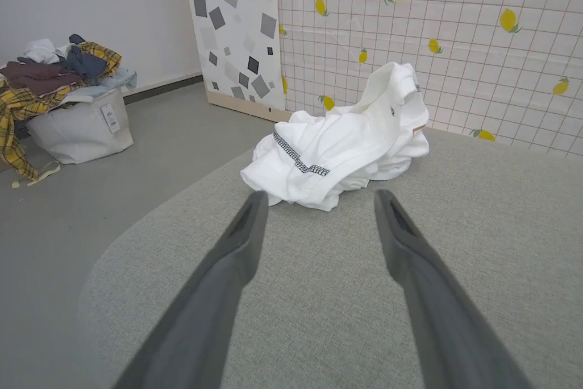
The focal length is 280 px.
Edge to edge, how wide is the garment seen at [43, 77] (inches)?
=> 4.0
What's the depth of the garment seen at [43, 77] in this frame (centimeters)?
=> 91.1
